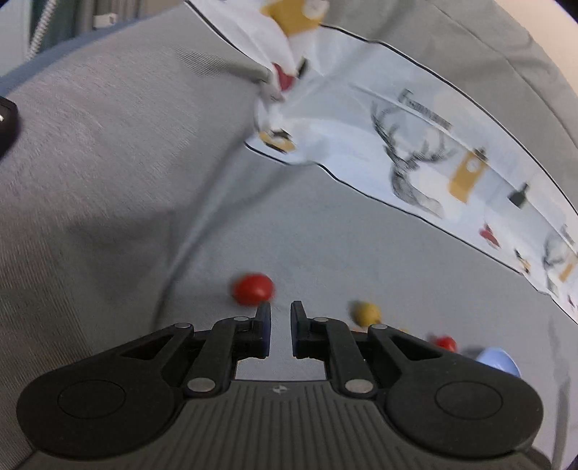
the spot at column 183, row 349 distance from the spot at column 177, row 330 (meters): 0.01
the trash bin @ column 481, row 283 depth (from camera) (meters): not visible
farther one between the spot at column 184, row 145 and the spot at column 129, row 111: spot at column 184, row 145
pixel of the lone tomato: column 253, row 289
